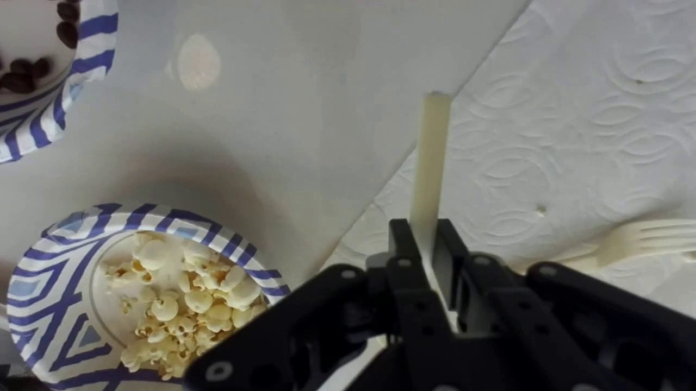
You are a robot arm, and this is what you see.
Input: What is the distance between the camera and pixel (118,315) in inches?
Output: 9.3
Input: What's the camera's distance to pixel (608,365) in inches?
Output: 4.0
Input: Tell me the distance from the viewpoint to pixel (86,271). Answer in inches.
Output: 8.7
